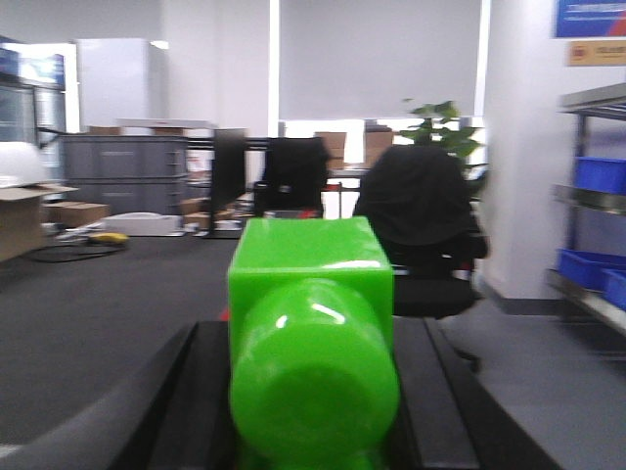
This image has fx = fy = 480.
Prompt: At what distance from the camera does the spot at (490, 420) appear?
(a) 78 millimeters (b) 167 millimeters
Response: a

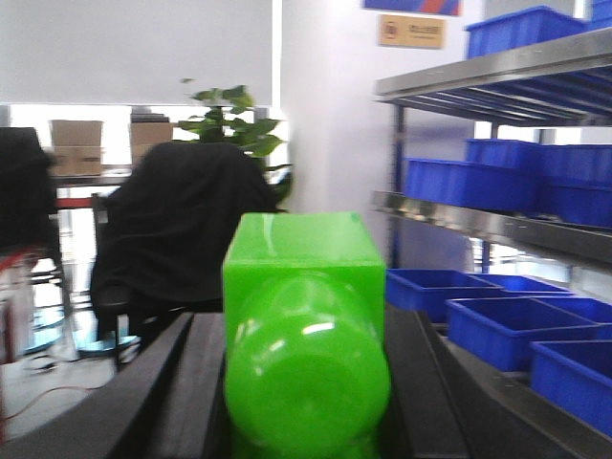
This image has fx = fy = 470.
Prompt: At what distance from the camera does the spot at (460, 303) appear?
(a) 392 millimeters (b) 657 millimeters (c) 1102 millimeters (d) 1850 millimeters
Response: d

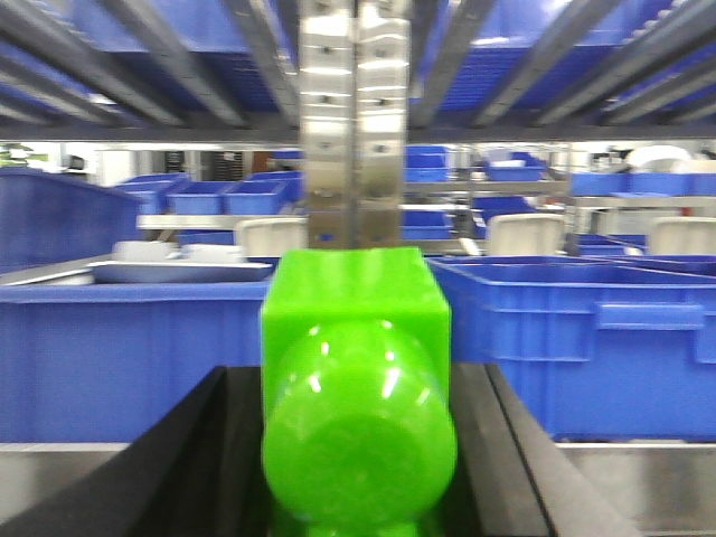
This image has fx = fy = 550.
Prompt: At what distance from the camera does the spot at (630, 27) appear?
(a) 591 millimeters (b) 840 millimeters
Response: b

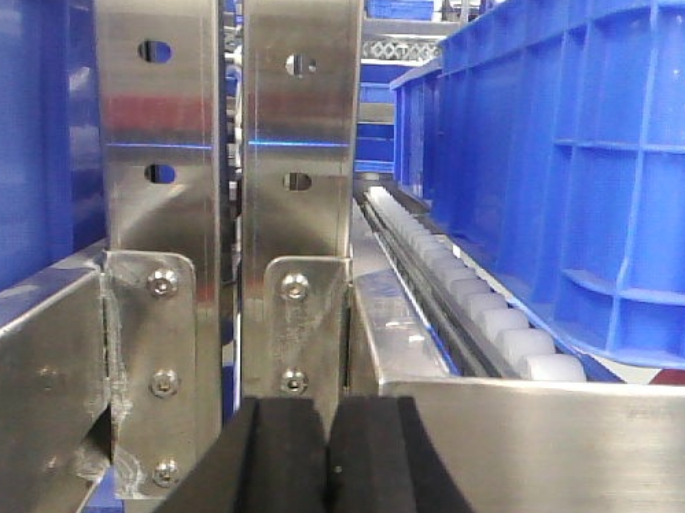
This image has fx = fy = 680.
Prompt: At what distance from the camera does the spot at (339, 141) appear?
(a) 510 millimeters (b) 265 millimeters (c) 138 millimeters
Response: b

